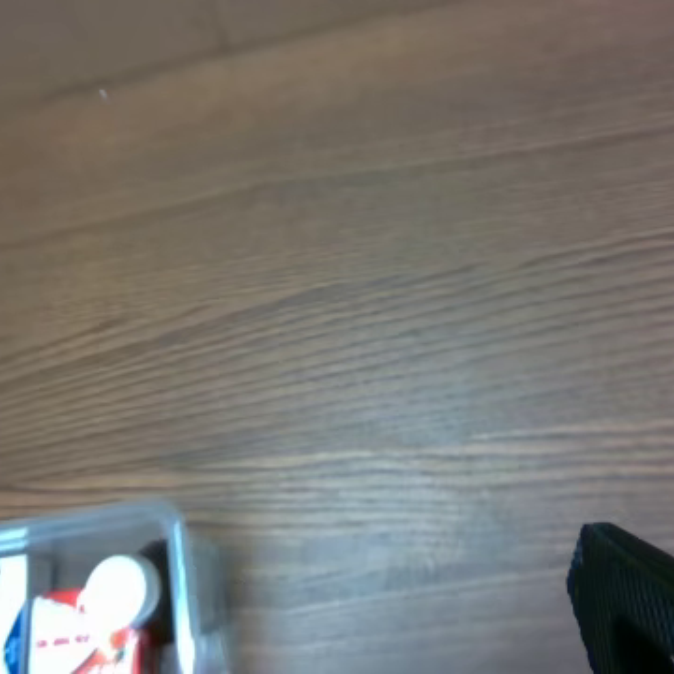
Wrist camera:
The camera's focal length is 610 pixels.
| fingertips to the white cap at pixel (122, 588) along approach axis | 13.1 centimetres |
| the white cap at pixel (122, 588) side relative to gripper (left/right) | Left |
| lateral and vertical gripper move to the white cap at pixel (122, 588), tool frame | Left: 7.0 centimetres and down: 14.9 centimetres |
